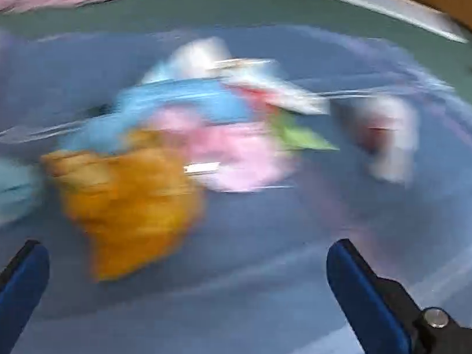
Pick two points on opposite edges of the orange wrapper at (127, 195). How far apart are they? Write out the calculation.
Real size: about 9.1 cm
Edges: (72, 221), (185, 169)
Size in pixels = sqrt((185 - 72)^2 + (221 - 169)^2) = 124 px
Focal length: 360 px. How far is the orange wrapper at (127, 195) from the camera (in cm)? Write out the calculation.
Depth = focal length * real size / size in pixels = 360 * 9.1 / 124 = 26.4 cm
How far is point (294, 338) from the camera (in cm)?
21.2
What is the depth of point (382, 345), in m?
0.07
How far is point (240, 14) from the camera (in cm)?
75.6
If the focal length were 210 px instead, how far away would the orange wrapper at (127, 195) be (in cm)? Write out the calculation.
Depth = focal length * real size / size in pixels = 210 * 9.1 / 124 = 15.4 cm
